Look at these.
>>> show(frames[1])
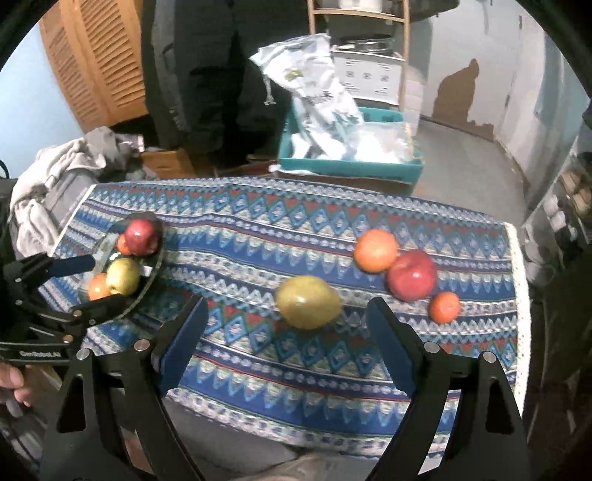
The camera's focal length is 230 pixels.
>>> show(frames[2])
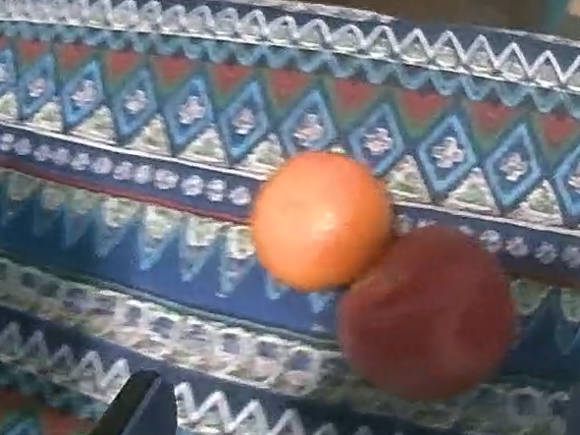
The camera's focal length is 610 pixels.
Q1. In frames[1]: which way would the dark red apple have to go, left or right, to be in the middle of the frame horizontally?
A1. Right

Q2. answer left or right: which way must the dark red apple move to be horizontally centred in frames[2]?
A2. Left

